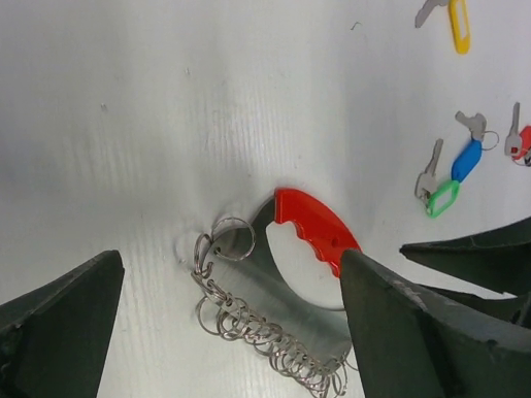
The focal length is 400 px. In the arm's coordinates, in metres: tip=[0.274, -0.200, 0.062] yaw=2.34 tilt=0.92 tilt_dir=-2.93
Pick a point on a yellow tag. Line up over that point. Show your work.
Yellow tag: pixel (457, 4)
Where the gripper would land: (166, 234)
Gap right in the image ≈ 0.247 m
Gap up in the image ≈ 0.150 m
Image right, in the arm's axes = (cos(yaw), sin(yaw)) = (cos(2.34), sin(2.34)) = (-0.696, 0.718)
Image up, in the arm's axes = (-sin(yaw), cos(yaw)) = (-0.718, -0.696)
Move = gap right × image right + gap up × image up = 0.247 × (-0.696, 0.718) + 0.150 × (-0.718, -0.696) = (-0.280, 0.073) m
Goal = tip + move = (0.274, -0.200) + (-0.280, 0.073) = (-0.006, -0.127) m
Distance to move = √((-0.280)² + 0.073²) = 0.289 m
Lined up before moving (within 0.02 m)? 0.289 ≥ 0.02, so no
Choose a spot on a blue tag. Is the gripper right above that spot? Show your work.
Blue tag: pixel (468, 159)
Where the gripper would land: (166, 234)
Gap right in the image ≈ 0.285 m
Gap up in the image ≈ 0.030 m
Image right, in the arm's axes = (cos(yaw), sin(yaw)) = (cos(2.34), sin(2.34)) = (-0.696, 0.718)
Image up, in the arm's axes = (-sin(yaw), cos(yaw)) = (-0.718, -0.696)
Move = gap right × image right + gap up × image up = 0.285 × (-0.696, 0.718) + 0.030 × (-0.718, -0.696) = (-0.220, 0.184) m
Goal = tip + move = (0.274, -0.200) + (-0.220, 0.184) = (0.054, -0.016) m
Distance to move = √((-0.220)² + 0.184²) = 0.287 m
Lined up (within 0.02 m)? 0.287 ≥ 0.02, so no
